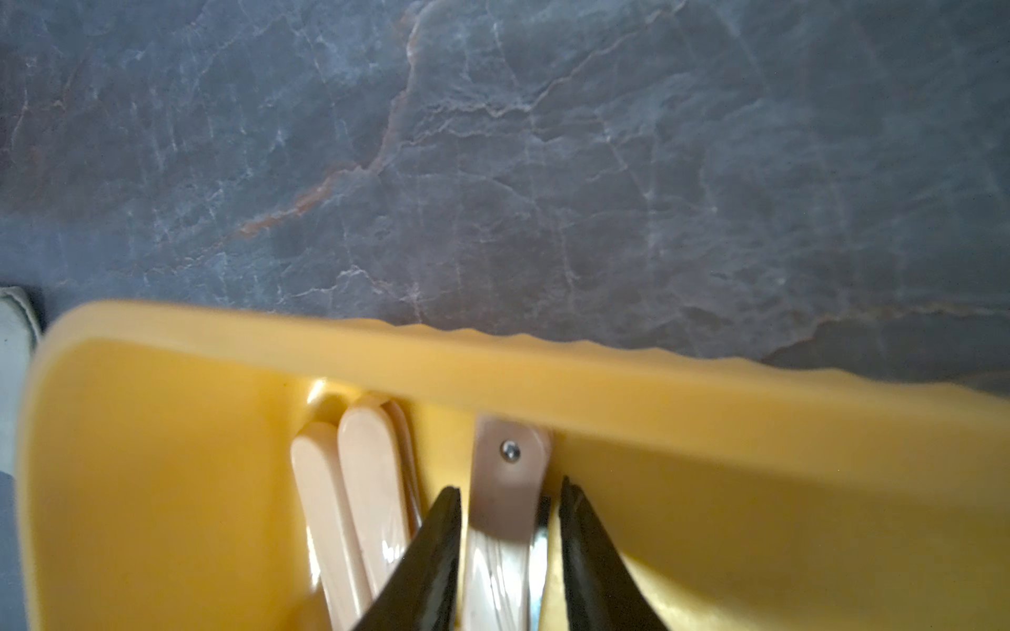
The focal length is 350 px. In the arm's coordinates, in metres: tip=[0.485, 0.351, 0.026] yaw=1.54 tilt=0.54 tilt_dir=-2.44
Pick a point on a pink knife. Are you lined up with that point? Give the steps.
Pink knife: pixel (503, 524)
Spot straight below the gripper: (507, 511)
Error right in the image ≈ 0.002 m
Error up in the image ≈ 0.002 m
Image right, in the arm's axes = (cos(yaw), sin(yaw)) = (cos(1.54), sin(1.54)) = (0.031, 1.000)
Image up, in the arm's axes = (-sin(yaw), cos(yaw)) = (-1.000, 0.031)
Move = error right · image right + error up · image up = 0.002 · (0.031, 1.000) + 0.002 · (-1.000, 0.031) = (-0.002, 0.002) m
Target = tip + move = (0.485, 0.351) + (-0.002, 0.002) = (0.483, 0.353) m
Distance to move = √((-0.002)² + 0.002²) = 0.003 m
Lined up (within 0.02 m)? 0.003 < 0.02, so yes
